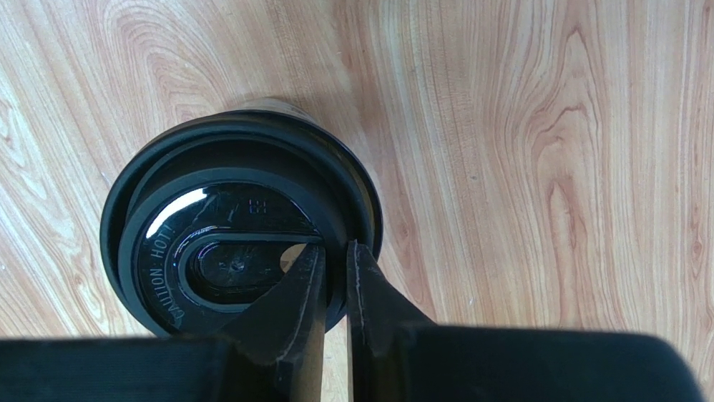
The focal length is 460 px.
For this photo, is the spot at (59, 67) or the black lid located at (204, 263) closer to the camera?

the black lid located at (204, 263)

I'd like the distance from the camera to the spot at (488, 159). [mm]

about 261 millimetres

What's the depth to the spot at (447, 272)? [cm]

about 28.8 centimetres

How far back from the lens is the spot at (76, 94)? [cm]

about 22.2 centimetres

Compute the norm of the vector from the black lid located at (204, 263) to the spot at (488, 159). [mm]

about 174 millimetres

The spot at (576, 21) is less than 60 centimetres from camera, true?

yep

